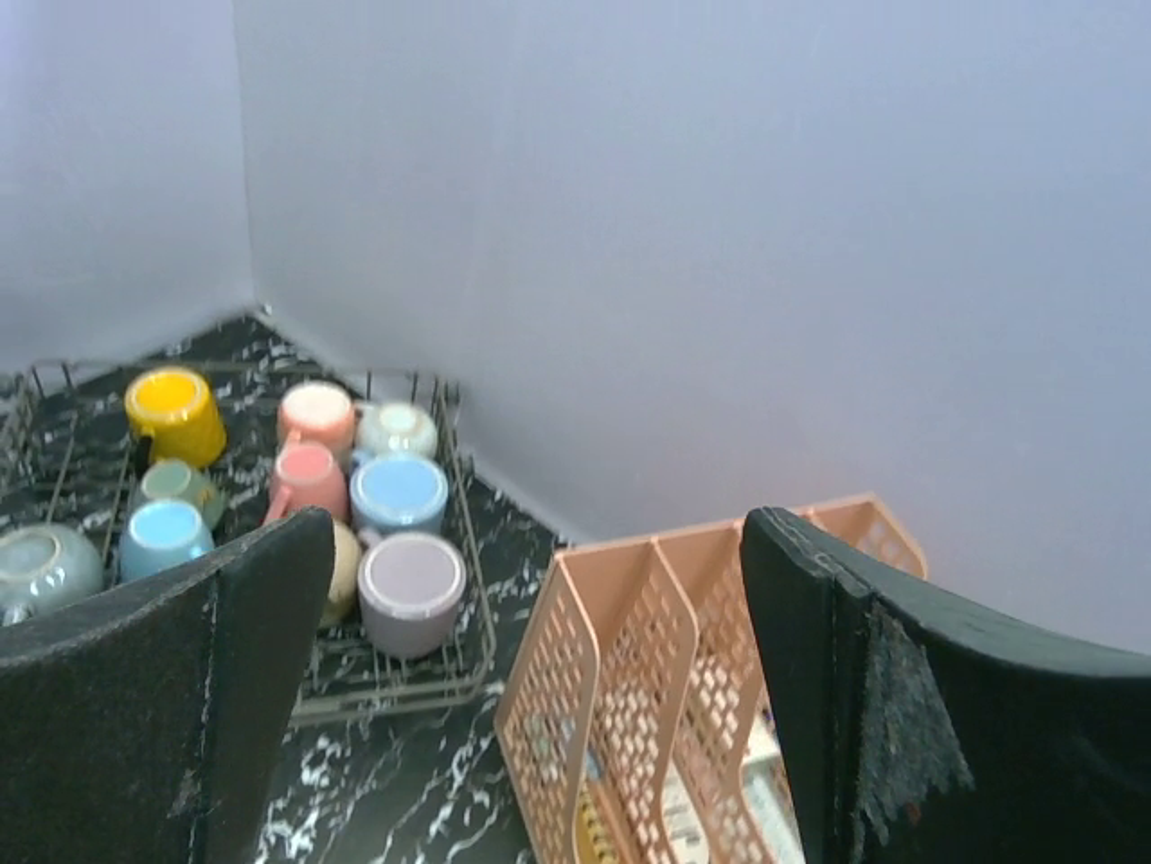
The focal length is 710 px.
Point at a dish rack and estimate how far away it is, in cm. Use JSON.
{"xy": [65, 441], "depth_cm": 80.1}
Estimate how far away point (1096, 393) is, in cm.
52.8
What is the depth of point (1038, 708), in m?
0.059
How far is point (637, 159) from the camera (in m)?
0.650
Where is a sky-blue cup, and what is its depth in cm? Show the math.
Pixel: (398, 490)
Endpoints: (351, 490), (446, 498)
Size in pixels = sqrt((446 - 351)**2 + (498 - 490)**2) = 95 px
True size ~ 9.8 cm
Depth = focal length * true size / size in pixels = 710 * 9.8 / 95 = 73.2 cm
